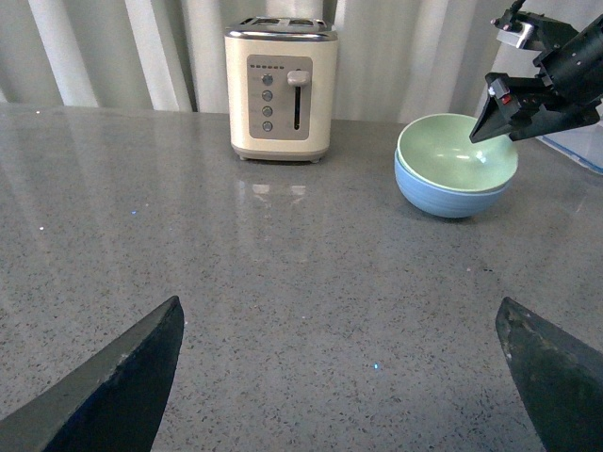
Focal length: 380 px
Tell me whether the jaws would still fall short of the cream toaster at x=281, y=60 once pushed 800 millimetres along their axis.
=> No
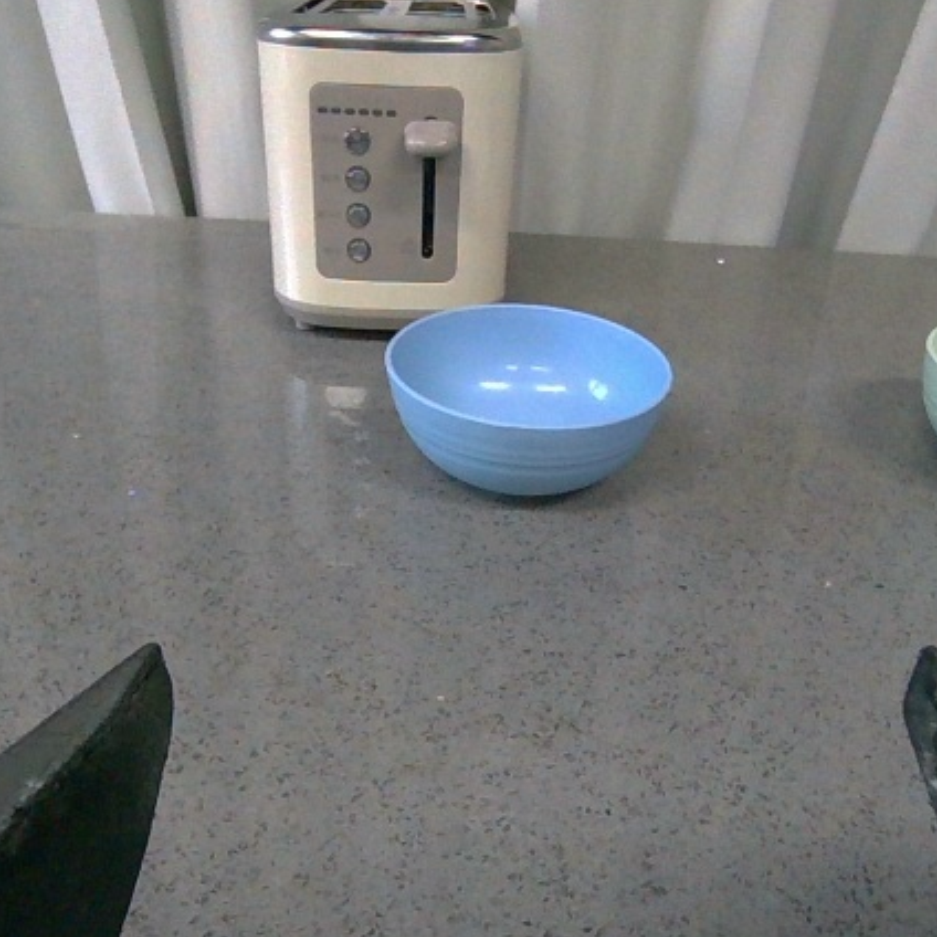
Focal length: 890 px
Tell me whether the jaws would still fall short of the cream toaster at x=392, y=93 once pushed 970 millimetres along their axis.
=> No
